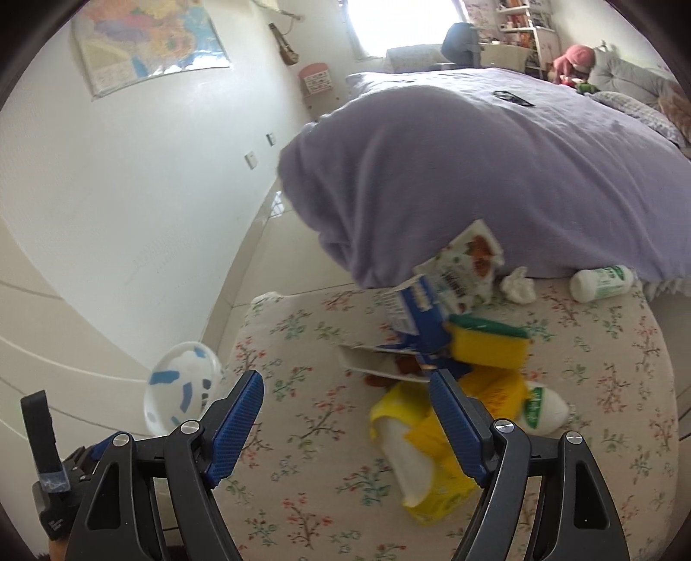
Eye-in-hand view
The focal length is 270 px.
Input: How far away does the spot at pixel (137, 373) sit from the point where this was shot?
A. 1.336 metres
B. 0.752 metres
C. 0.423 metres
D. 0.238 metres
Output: C
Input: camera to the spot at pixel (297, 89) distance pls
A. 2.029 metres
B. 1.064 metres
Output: A
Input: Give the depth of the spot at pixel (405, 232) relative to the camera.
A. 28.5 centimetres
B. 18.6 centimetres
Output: A
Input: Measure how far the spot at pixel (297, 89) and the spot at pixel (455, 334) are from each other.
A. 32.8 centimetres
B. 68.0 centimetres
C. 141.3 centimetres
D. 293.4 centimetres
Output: D
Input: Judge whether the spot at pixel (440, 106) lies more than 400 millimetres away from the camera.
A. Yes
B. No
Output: B
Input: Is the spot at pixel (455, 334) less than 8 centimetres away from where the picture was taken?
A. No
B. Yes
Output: A
